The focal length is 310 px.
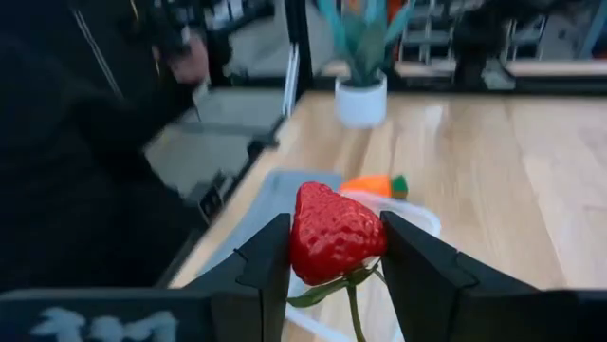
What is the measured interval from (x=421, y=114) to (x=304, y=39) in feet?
0.955

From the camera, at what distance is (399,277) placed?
3.33 inches

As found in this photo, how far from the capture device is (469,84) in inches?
24.10

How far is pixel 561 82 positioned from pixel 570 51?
2267 mm

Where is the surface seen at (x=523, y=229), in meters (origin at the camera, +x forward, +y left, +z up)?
(0.354, -0.253, -0.067)

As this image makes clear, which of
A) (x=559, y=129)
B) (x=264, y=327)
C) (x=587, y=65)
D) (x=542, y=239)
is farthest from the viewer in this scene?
(x=587, y=65)

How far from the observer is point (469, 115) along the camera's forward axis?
1.824 feet

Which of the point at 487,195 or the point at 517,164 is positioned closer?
the point at 487,195

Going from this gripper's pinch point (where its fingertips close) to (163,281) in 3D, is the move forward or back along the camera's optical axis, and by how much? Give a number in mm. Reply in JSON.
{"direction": "forward", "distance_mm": 255}

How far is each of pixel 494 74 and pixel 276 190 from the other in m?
0.502

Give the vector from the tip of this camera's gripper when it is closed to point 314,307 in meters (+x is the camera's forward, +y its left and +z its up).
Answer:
(0.204, 0.001, -0.120)

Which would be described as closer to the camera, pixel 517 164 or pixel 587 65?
pixel 517 164

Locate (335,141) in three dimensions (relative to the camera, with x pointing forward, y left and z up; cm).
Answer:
(54.8, -5.3, 5.5)

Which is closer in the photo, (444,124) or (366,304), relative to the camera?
(366,304)

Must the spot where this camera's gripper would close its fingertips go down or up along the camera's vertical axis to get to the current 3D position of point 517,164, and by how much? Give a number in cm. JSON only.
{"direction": "up", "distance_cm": 2.9}

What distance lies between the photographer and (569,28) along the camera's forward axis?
2.548m

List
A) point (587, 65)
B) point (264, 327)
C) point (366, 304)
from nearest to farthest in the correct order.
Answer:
point (264, 327)
point (366, 304)
point (587, 65)

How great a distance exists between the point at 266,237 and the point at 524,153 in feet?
1.659

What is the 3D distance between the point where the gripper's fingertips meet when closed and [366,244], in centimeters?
2.3

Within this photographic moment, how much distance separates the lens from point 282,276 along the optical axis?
0.263 ft

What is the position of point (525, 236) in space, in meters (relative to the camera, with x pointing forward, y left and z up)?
(0.347, -0.251, -0.073)

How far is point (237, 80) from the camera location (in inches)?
31.41

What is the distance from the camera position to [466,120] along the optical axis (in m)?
0.547

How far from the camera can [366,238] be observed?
0.289ft

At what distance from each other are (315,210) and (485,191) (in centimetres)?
39.2

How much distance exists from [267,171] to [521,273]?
14.11 inches

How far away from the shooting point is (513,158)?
1.483 ft
